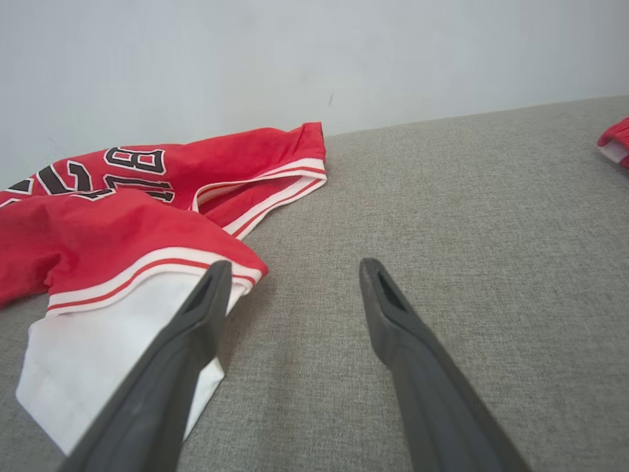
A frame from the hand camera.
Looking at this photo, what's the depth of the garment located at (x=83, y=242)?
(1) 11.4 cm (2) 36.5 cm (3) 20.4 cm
3

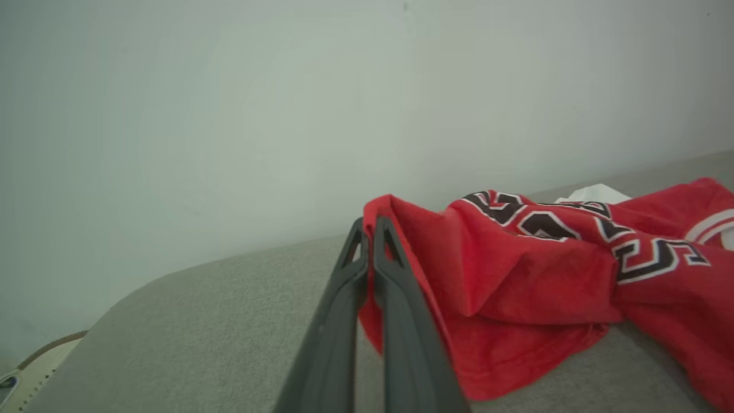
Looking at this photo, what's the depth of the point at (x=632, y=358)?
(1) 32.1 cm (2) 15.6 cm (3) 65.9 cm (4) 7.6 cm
2

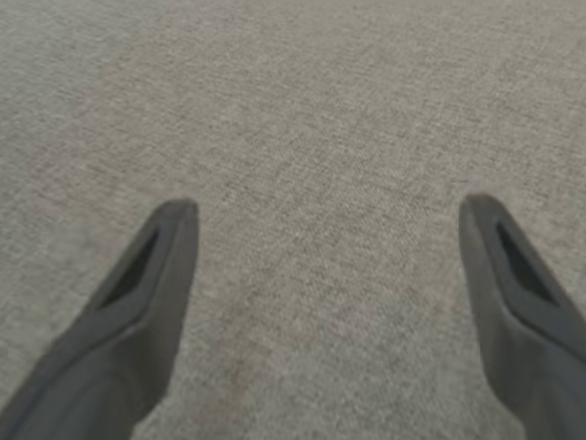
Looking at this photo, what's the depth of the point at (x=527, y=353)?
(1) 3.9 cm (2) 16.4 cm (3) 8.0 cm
3

